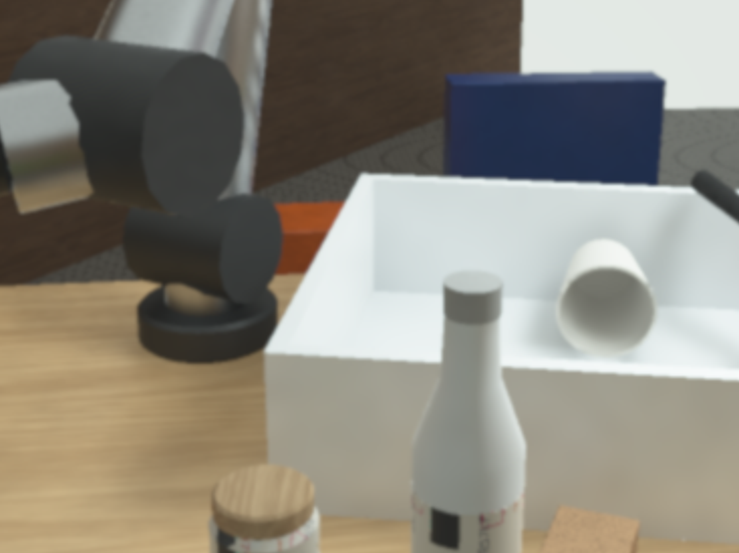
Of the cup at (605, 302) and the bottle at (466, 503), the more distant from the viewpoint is the cup.
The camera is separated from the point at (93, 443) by 89.8 cm.
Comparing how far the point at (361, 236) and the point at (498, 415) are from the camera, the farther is the point at (361, 236).
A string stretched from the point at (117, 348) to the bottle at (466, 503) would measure 53.2 cm.
